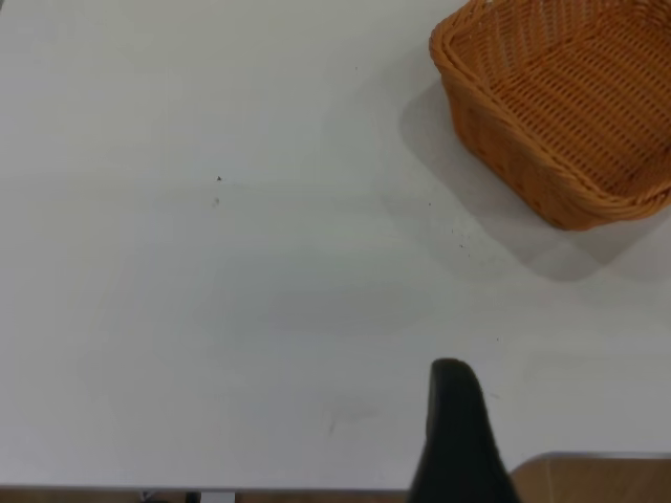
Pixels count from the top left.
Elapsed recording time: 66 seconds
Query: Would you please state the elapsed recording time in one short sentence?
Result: The elapsed recording time is 66 seconds.
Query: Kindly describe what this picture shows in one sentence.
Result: The picture shows a brown woven basket on a pale, slightly marked surface, with a dark, blurred finger-like part intruding from the bottom edge.
Query: Distance of the surface at (15, 52) from camera < 9in? Yes or no?
Result: no
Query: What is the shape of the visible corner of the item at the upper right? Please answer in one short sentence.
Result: The visible corner is rounded.
Query: Guess how far the basket seen at (565, 104) is from the lens. Give it in inches.
Result: 21.3in
Query: Estimate the distance that separates the surface at (208, 133) and the basket seen at (565, 104). Give it in inches.
Result: 11.7in
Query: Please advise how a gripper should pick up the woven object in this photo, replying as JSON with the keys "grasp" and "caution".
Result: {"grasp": "Close the fingers across one wall at the rim and lift slowly.", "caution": "Use moderate force so that the woven material is not crushed."}
